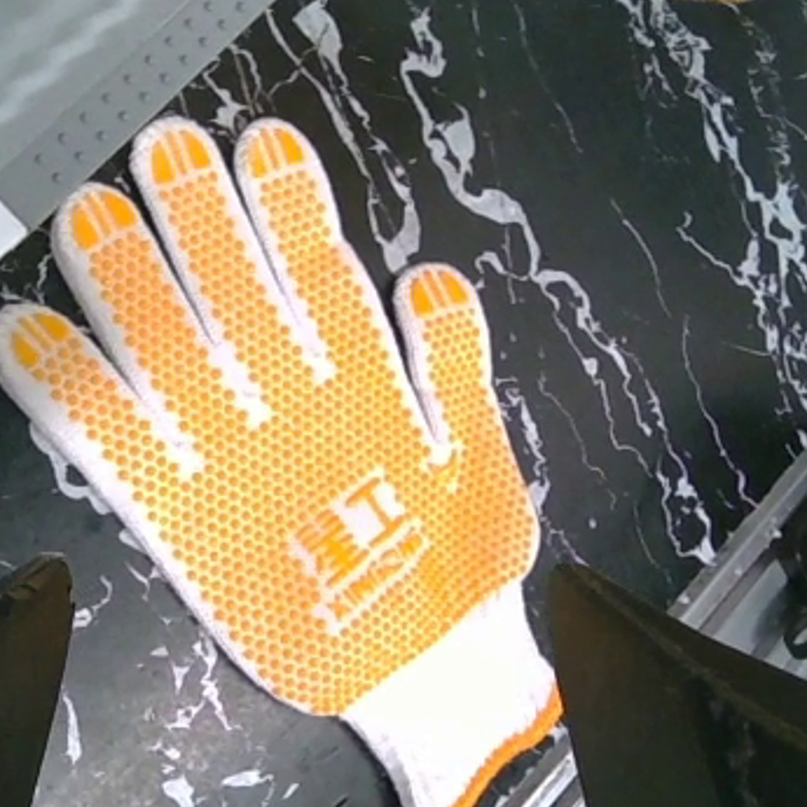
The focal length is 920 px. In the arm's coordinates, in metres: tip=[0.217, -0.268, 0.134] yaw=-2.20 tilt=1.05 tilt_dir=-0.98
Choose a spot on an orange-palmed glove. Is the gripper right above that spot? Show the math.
Orange-palmed glove: pixel (326, 494)
Spot straight below the gripper: (85, 565)
Offset right in the picture ≈ 0.072 m
Offset up in the picture ≈ 0.022 m
Picture right, in the arm's axes = (cos(yaw), sin(yaw)) = (cos(-2.20), sin(-2.20)) = (-0.589, -0.808)
Picture up, in the arm's axes = (-sin(yaw), cos(yaw)) = (0.808, -0.589)
Move = offset right · picture right + offset up · picture up = 0.072 · (-0.589, -0.808) + 0.022 · (0.808, -0.589) = (-0.025, -0.071) m
New position = tip + move = (0.217, -0.268) + (-0.025, -0.071) = (0.192, -0.339) m
Length of the move = √((-0.025)² + (-0.071)²) = 0.075 m
Lined up (within 0.02 m)? 0.075 ≥ 0.02, so no
